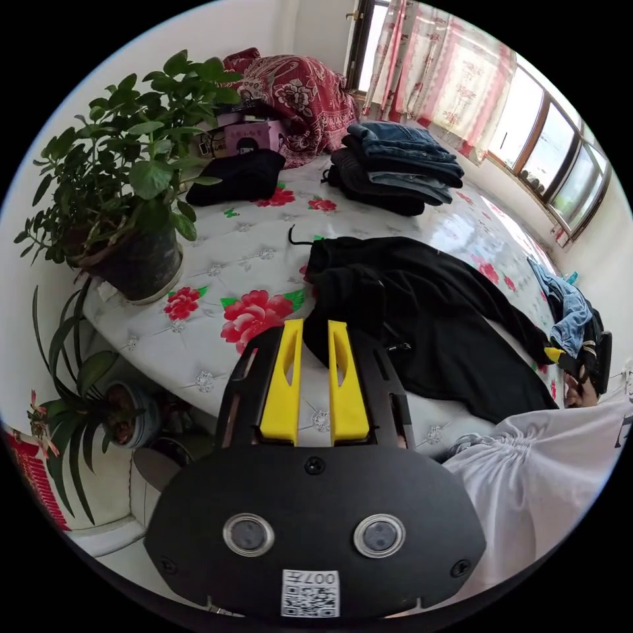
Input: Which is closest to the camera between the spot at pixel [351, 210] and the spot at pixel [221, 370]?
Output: the spot at pixel [221, 370]
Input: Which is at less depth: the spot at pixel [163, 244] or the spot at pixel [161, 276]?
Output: the spot at pixel [163, 244]
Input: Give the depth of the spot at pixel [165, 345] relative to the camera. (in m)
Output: 0.290 m
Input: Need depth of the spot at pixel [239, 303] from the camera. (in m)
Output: 0.353 m
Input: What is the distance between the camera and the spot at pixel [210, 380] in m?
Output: 0.278 m
